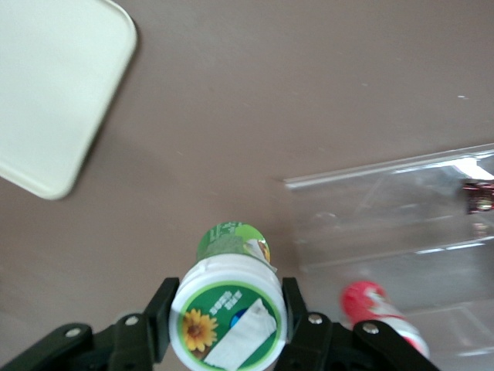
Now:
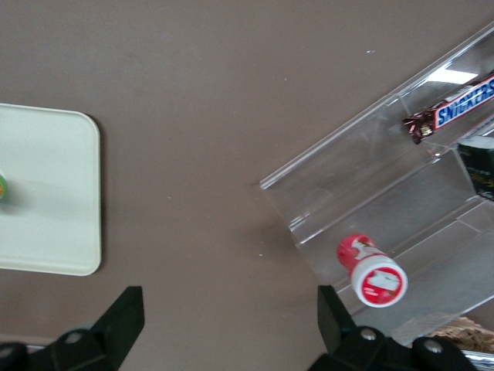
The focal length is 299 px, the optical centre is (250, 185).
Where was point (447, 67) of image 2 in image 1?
out of view
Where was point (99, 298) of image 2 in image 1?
[48, 230]
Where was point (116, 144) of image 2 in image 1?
[148, 67]
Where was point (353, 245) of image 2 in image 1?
[368, 294]
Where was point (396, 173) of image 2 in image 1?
[428, 234]
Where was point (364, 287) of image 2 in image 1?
hidden
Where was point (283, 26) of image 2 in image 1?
[391, 25]
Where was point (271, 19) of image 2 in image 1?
[382, 11]
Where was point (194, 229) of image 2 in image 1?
[190, 199]
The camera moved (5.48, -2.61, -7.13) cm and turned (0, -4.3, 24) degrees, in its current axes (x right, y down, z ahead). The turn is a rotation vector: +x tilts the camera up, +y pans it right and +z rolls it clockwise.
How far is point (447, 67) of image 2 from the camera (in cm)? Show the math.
In image 1: out of view, so can't triangulate
Depth by eye ≈ 42.2 cm
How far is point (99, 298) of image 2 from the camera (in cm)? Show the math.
In image 1: (48, 230)
Lens distortion: small
With the camera's turn undone = (48, 230) rotated by (0, 4.3, -24) degrees = (112, 299)
Parallax in x = 112 - 99 = 13 px
Pixels from centre = 112 - 250 = -138 px
Depth = (focal length * move right - pixels from centre * move ahead) / parallax = (299 * 5.48 - (-138) * (-7.13)) / 13 = (1638.52 - 983.94) / 13 = 654.58 / 13 = 50.4 cm
